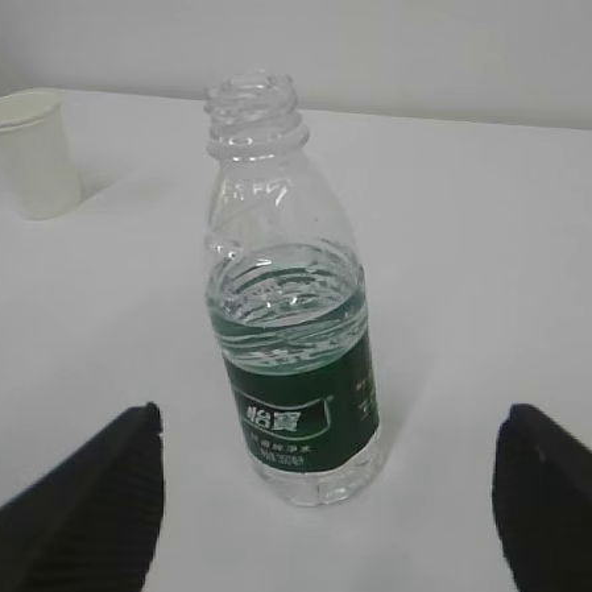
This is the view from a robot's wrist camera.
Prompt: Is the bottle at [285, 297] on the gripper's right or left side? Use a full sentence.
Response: To reach the bottle at [285, 297], the hand has to go left.

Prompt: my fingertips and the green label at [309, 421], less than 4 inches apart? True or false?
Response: false

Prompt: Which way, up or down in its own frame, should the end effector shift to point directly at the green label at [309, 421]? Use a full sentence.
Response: In the tool frame, the vertical direction toward the green label at [309, 421] is down.

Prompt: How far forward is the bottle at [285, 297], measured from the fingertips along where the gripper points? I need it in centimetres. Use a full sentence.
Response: Projected onto the approach axis, the distance from the fingertips to the bottle at [285, 297] comes to 9.8 centimetres.

